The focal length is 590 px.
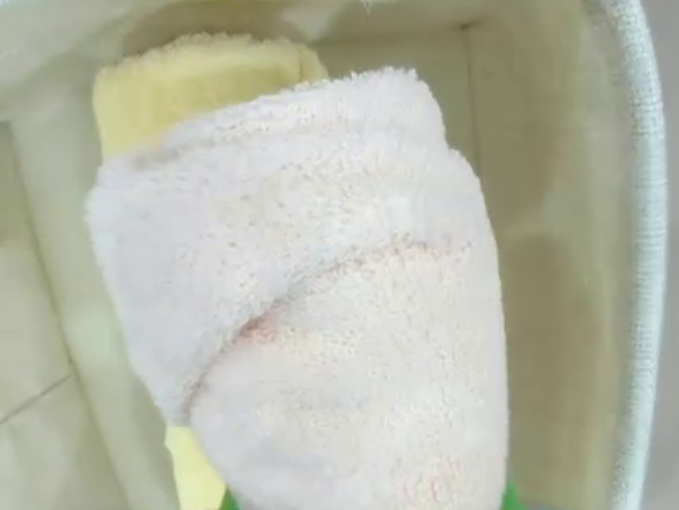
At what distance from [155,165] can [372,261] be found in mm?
44

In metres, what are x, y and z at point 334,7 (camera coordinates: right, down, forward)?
(-0.002, -0.076, 0.172)

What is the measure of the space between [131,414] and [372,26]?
0.202 m

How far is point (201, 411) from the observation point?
0.103m

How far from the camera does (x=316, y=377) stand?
9.9cm

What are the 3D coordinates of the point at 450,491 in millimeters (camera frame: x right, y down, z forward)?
(21, 44, 103)

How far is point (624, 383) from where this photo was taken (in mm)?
123

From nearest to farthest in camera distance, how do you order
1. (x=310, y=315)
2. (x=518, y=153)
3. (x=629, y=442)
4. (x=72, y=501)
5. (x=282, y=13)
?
(x=310, y=315), (x=629, y=442), (x=282, y=13), (x=518, y=153), (x=72, y=501)

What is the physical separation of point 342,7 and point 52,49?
0.088m

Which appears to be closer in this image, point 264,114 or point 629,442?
point 264,114

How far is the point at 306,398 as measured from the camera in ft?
0.325

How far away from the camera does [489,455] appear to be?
10.8 cm

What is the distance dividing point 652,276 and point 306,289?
0.073 meters

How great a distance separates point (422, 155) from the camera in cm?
10.7

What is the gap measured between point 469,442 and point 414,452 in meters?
0.012

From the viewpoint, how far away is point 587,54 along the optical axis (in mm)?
118

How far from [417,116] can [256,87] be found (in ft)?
0.271

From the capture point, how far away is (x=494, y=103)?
8.64 inches

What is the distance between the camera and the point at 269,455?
101mm

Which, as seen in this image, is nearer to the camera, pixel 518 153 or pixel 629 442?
pixel 629 442

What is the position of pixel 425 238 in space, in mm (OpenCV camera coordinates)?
(15, -3, 104)

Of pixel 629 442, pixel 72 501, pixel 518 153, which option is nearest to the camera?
pixel 629 442

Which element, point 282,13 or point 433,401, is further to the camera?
point 282,13
